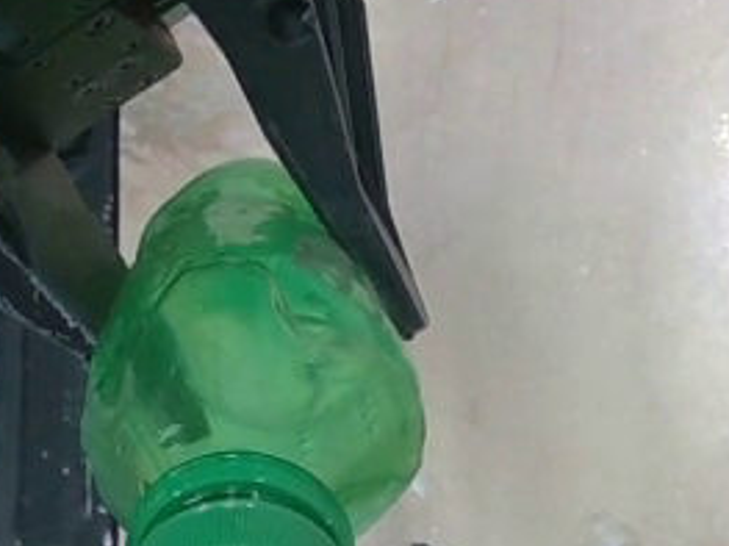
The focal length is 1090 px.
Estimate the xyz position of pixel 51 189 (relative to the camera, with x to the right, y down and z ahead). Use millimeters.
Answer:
(-71, -19, 246)

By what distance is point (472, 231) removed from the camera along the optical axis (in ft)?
1.399

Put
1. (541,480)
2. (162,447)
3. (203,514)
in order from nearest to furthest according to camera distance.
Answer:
1. (203,514)
2. (162,447)
3. (541,480)

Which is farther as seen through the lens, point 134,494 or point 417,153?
point 417,153

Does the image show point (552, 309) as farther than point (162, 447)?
Yes

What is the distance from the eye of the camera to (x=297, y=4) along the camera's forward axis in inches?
7.63

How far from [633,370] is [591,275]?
3.8cm

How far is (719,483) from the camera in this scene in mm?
373

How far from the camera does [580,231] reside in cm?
41.6

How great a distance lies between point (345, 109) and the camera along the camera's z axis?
213mm

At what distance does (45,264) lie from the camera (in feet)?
0.706

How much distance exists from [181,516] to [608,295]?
293 mm

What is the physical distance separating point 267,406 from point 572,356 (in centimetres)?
25.5

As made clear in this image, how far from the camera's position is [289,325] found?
0.570ft

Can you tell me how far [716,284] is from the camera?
39.7 centimetres

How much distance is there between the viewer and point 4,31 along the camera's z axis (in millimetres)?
200

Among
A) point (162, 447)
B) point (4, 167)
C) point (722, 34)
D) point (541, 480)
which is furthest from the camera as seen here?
point (722, 34)

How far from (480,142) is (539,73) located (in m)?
0.034

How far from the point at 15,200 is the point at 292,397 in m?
0.092

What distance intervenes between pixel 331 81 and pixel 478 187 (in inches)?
9.20

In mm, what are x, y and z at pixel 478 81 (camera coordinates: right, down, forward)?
(43, -73, 447)

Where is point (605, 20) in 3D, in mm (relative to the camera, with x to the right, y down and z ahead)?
(90, -93, 442)

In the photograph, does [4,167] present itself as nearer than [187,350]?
No
